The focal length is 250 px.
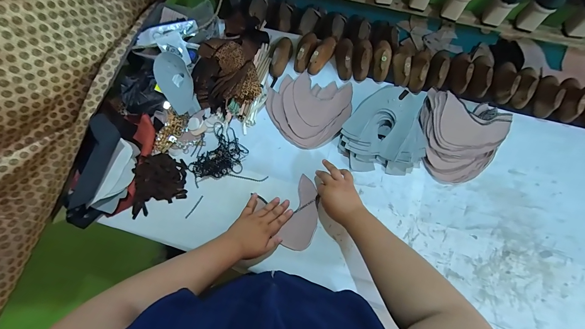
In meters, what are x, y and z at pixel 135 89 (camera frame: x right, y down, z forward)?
(-0.414, -0.198, 0.663)

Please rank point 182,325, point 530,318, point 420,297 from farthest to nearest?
point 530,318 > point 420,297 > point 182,325

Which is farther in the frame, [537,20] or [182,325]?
[537,20]

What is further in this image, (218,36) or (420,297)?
(218,36)

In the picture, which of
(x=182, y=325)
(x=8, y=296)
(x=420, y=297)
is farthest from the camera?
(x=8, y=296)

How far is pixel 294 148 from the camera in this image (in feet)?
2.201

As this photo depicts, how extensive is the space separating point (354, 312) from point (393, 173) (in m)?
0.409

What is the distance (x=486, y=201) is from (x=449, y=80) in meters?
0.353

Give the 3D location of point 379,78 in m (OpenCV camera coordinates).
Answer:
(0.244, -0.242, 0.701)

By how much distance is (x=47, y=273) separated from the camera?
2.150 feet

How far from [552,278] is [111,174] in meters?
1.055

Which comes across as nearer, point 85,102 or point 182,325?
point 182,325

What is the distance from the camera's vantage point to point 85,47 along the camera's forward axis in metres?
0.615

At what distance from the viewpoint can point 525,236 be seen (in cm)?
58.7

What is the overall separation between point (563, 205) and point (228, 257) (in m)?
0.781

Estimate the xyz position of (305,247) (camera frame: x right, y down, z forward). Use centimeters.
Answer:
(3.2, 19.5, 59.1)

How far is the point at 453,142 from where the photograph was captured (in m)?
0.610

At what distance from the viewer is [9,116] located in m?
0.529

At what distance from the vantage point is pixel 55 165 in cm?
67.1

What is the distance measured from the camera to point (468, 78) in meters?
0.665

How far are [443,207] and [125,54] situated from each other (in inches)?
36.82

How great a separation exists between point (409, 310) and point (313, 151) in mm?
408

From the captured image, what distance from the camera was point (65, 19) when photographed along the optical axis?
574 millimetres
